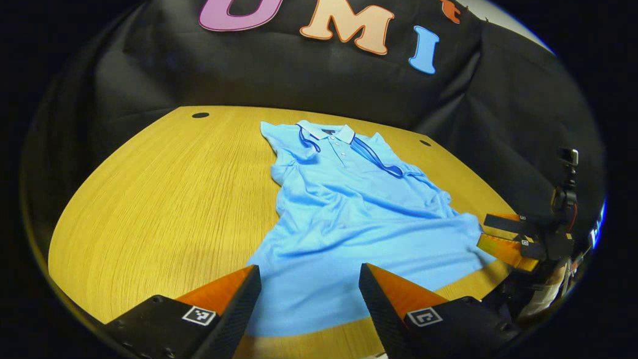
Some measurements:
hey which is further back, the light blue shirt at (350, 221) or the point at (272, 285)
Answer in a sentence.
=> Of the light blue shirt at (350, 221) and the point at (272, 285), the one farther from the camera is the light blue shirt at (350, 221).
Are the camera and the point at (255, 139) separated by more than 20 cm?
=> Yes.
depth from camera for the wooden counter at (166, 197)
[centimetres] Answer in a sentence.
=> Looking through the camera, the wooden counter at (166, 197) is about 20.6 cm away.
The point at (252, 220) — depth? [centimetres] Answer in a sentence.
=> The range from the camera to the point at (252, 220) is 21.7 cm.
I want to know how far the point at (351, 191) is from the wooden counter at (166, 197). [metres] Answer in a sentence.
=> distance from the point at (351, 191) to the wooden counter at (166, 197) is roughly 0.261 m
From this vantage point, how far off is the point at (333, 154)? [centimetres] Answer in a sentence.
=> The camera is separated from the point at (333, 154) by 41.8 cm.
